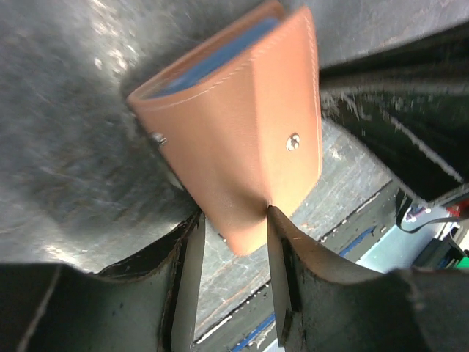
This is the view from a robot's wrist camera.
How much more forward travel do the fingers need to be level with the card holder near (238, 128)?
About 0.2 inches along the axis.

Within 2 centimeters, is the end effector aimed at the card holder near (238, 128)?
No

